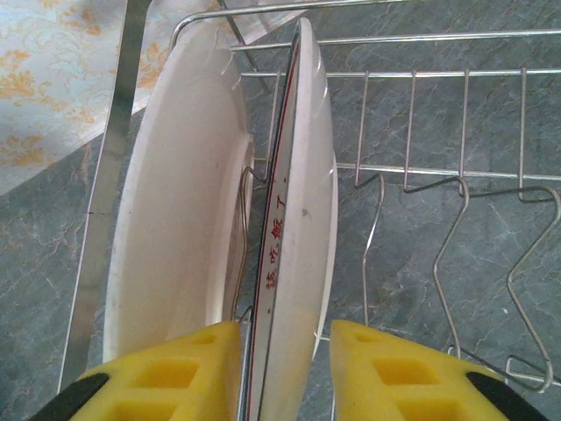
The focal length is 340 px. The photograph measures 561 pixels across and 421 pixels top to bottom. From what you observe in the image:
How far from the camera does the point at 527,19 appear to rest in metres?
0.223

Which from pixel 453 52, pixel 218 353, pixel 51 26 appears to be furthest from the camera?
pixel 453 52

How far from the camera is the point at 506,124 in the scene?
0.720 ft

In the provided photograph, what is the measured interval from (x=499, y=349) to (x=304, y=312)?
0.644 ft

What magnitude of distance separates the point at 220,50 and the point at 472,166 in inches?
7.20

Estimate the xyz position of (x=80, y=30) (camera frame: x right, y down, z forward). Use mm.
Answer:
(-126, -110, 210)

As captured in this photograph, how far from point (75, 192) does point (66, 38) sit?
0.146 metres

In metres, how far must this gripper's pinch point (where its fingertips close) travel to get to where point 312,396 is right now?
0.173

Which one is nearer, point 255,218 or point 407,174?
point 407,174

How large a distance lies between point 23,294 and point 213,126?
0.319 meters

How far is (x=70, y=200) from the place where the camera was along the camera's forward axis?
31.2 cm

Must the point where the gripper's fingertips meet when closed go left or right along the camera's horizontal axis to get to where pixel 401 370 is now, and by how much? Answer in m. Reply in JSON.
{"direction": "right", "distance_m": 0.024}

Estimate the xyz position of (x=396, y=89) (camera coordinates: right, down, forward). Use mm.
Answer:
(80, -84, 241)

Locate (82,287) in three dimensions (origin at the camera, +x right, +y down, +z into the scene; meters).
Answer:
(-0.098, 0.039, 0.166)

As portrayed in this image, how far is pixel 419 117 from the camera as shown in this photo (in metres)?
0.235

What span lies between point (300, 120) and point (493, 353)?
214 mm

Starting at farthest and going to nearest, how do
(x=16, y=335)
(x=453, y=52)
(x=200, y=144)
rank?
1. (x=16, y=335)
2. (x=453, y=52)
3. (x=200, y=144)

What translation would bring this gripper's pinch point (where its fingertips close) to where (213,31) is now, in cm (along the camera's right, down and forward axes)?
(-2.3, -9.1, 1.5)

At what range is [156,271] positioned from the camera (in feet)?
0.274

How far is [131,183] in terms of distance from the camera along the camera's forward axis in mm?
75

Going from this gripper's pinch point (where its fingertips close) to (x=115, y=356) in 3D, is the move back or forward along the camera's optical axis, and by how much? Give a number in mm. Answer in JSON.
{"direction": "back", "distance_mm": 20}

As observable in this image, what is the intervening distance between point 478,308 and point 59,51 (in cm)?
31.3

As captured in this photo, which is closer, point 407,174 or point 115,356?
point 115,356

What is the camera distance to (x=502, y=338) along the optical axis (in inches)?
8.21

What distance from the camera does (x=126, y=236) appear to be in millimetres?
74

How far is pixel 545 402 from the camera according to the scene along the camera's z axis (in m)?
0.200
